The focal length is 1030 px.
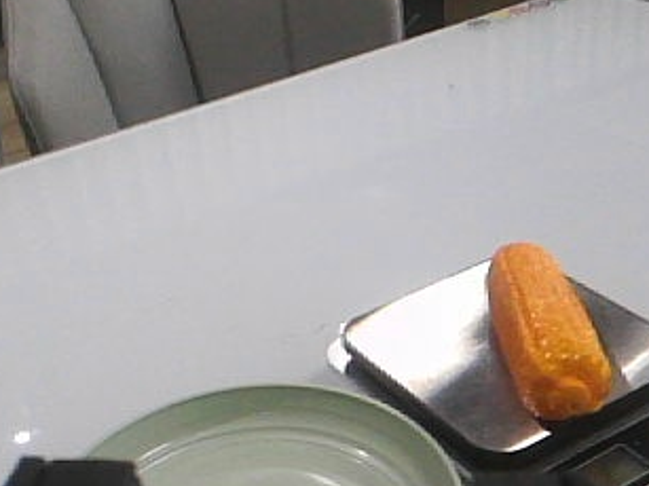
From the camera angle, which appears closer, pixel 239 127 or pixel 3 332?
pixel 3 332

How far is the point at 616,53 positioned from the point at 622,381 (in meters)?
0.56

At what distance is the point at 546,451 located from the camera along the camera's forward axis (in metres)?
0.48

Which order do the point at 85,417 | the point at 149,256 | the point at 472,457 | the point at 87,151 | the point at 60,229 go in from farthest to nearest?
the point at 87,151 > the point at 60,229 > the point at 149,256 > the point at 85,417 > the point at 472,457

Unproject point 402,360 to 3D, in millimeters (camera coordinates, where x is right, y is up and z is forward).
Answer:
(41, -61, 539)

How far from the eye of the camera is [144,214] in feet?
2.64

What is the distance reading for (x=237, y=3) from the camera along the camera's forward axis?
1290 mm

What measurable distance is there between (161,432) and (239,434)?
0.04m

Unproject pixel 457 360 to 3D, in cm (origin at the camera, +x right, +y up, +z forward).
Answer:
(6.9, -6.1, 53.5)

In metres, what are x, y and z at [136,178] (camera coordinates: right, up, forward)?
(-0.157, 0.054, 0.866)

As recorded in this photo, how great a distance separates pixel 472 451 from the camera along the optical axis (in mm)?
478

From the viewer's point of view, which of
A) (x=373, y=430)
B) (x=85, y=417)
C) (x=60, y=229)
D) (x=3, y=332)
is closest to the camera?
(x=373, y=430)

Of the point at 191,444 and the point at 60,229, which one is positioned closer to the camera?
the point at 191,444

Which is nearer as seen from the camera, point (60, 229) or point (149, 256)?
point (149, 256)

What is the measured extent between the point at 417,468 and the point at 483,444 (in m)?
0.04

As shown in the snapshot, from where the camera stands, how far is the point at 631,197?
74.9cm

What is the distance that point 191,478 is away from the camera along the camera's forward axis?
0.52m

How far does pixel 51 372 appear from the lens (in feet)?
2.06

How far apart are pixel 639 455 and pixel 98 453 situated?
0.859ft

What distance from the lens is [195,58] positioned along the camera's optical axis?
1.30 meters

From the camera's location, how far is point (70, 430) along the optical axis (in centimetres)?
57.8

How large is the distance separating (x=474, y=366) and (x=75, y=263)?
34.0 centimetres

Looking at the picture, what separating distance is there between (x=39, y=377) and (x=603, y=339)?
13.07 inches
